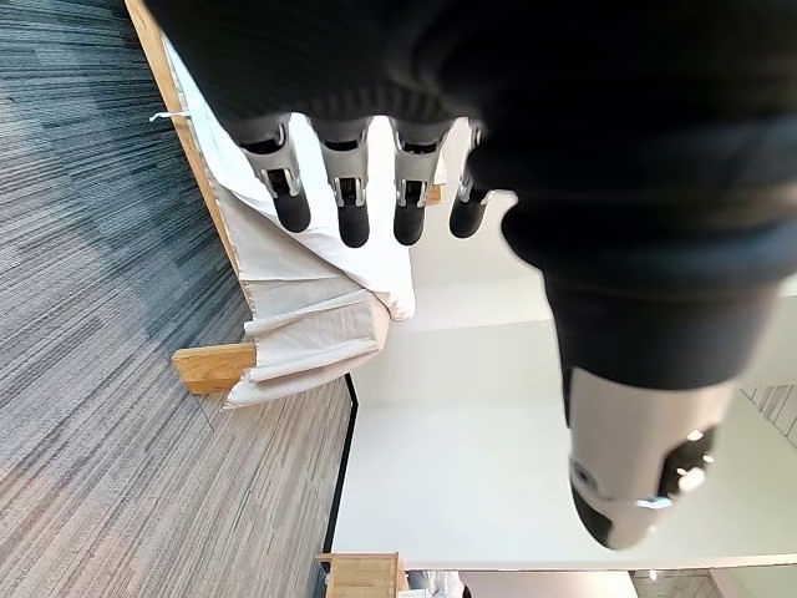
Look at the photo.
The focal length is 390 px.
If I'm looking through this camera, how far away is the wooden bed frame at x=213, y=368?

Estimated at 0.969 meters.

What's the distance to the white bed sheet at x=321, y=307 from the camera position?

The camera is 0.864 meters from the white bed sheet at x=321, y=307.

